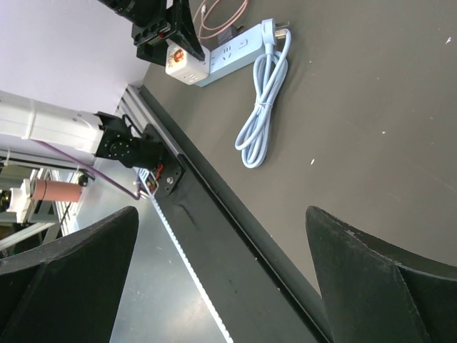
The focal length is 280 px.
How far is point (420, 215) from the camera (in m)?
0.276
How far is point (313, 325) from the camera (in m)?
0.339
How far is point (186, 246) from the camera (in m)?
0.508
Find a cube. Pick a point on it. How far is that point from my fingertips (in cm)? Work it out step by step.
Where the fingertips would meet: pixel (221, 212), depth ≈ 14.9 cm
Cube: pixel (185, 63), depth ≈ 46.4 cm
Ahead = object depth - fingertip depth = 46.4 - 14.9 = 31.5 cm
Right of the fingertips ≈ -6.8 cm
Down from the fingertips ≈ -20.4 cm
Distance = √(ahead² + right² + down²) = √(31.5² + (-6.8)² + (-20.4)²) = 38.1 cm
